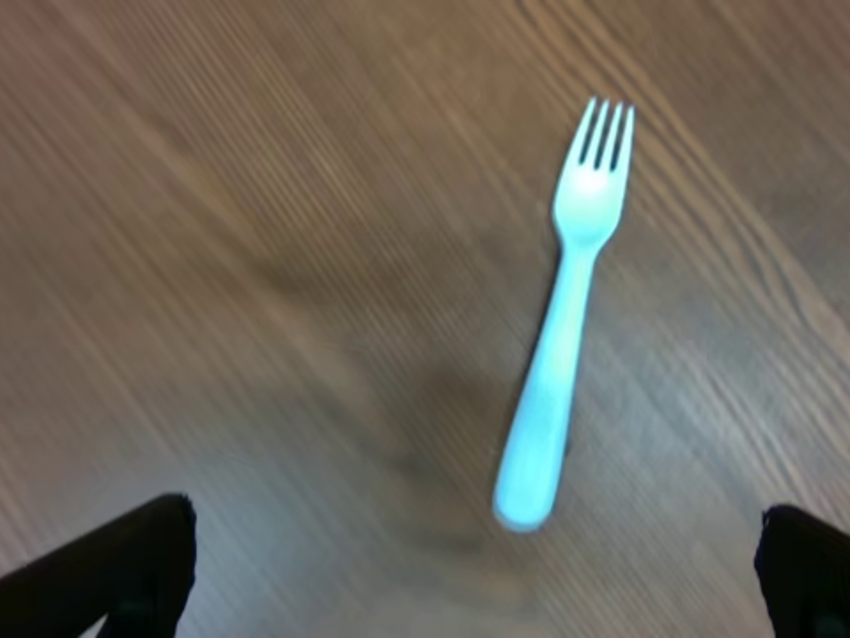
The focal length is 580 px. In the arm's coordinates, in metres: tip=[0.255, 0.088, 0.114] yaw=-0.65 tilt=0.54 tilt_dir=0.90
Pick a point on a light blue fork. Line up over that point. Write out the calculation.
Light blue fork: pixel (560, 319)
Where the gripper would land: (474, 436)
Error right in the image: about 0.031 m
Error up in the image: about 0.044 m
Image right, in the arm's axes = (cos(yaw), sin(yaw)) = (cos(-0.65), sin(-0.65)) = (0.796, -0.605)
Image up, in the arm's axes = (-sin(yaw), cos(yaw)) = (0.605, 0.796)
Move = error right * image right + error up * image up = 0.031 * (0.796, -0.605) + 0.044 * (0.605, 0.796) = (0.051, 0.016) m
Goal = tip + move = (0.255, 0.088) + (0.051, 0.016) = (0.306, 0.104) m
Distance to move = sqrt(0.051^2 + 0.016^2) = 0.053 m
Lined up to begin with (within 0.02 m)? 0.053 >= 0.02, so no
